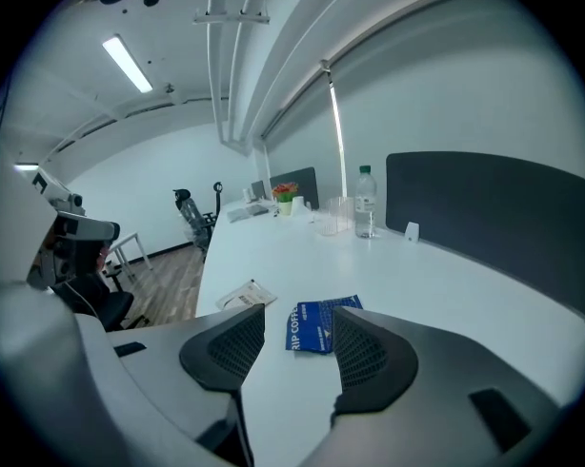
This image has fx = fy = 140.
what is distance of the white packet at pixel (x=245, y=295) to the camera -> That's 0.27 meters.
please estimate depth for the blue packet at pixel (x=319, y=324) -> About 0.18 meters.
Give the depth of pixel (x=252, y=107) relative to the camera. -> It's 1.49 meters away.
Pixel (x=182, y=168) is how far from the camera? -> The depth is 2.41 meters.
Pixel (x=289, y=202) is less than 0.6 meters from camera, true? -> Nope
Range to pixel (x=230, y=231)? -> Maybe 0.74 meters.
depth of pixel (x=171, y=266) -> Looks like 2.05 meters.
